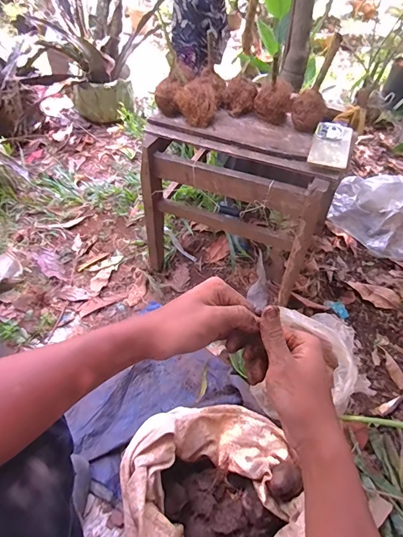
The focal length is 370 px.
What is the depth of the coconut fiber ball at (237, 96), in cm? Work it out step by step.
Edges: (240, 74), (239, 116)
True span: about 9.8 cm
Span in the image = sqrt((240 - 239)^2 + (116 - 74)^2) = 42 px
Depth = focal length * true span / span in the image = 370 * 9.8 / 42 = 86.3 cm
